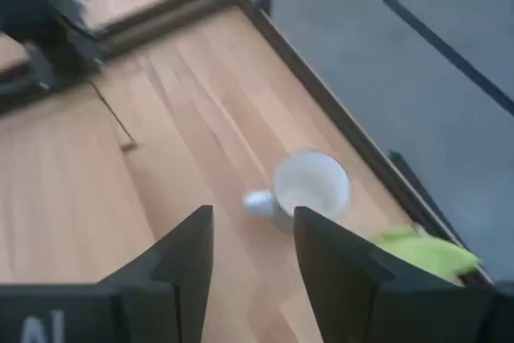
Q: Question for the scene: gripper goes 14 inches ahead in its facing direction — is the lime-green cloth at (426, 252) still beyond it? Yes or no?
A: No
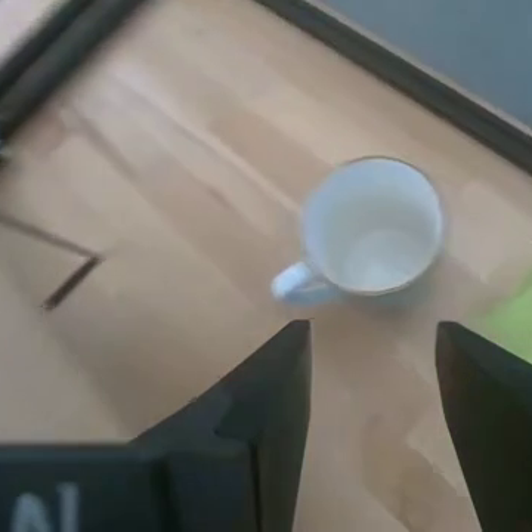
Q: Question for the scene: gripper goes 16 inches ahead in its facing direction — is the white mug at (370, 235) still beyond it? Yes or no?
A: No
